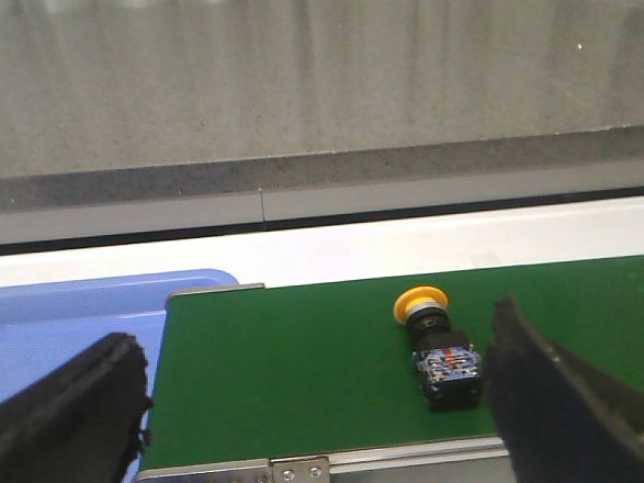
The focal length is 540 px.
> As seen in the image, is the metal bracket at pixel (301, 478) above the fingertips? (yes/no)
no
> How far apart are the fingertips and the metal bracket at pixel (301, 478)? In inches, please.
9.2
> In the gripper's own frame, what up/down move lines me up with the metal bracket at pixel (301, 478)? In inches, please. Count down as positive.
6.8
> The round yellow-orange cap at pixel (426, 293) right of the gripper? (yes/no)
yes
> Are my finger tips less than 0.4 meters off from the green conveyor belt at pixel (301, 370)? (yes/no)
yes
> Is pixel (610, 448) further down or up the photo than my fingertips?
down
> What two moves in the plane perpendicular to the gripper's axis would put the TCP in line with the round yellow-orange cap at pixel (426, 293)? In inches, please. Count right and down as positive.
(3.3, 4.0)
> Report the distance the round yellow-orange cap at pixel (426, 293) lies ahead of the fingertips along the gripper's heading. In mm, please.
255
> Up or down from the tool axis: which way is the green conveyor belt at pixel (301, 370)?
down
